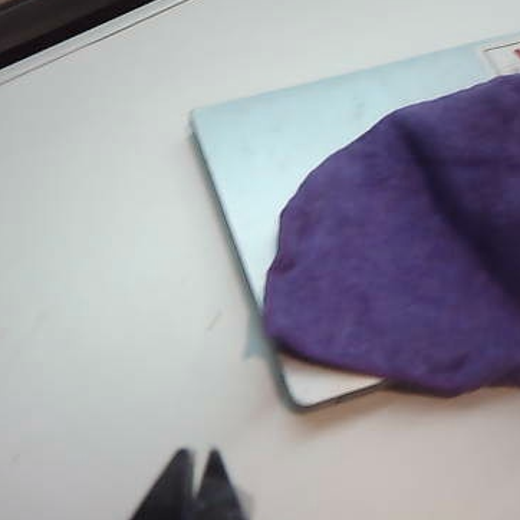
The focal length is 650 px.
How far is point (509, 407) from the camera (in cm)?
38.9
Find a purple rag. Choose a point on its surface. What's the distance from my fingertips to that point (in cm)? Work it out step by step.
Where the fingertips would meet: pixel (198, 475), depth ≈ 9.5 cm
Purple rag: pixel (433, 269), depth ≈ 40.5 cm
Forward = object depth - fingertip depth = 40.5 - 9.5 = 31.0 cm
Right of the fingertips ≈ 11.5 cm
Down from the fingertips ≈ -0.4 cm
Total distance = √(forward² + right² + down²) = √(31.0² + 11.5² + (-0.4)²) = 33.1 cm
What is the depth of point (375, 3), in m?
0.563
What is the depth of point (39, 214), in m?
0.449
